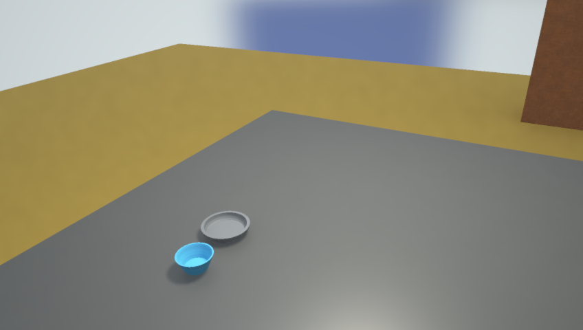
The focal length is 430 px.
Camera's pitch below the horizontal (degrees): 27
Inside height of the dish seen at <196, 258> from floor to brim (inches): 0.8
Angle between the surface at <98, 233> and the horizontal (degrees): 0
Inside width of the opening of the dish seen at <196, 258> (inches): 2.0
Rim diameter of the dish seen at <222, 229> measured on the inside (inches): 2.8
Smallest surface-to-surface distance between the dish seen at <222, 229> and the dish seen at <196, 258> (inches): 1.1
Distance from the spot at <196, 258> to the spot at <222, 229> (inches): 3.1
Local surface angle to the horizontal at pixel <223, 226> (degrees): 0
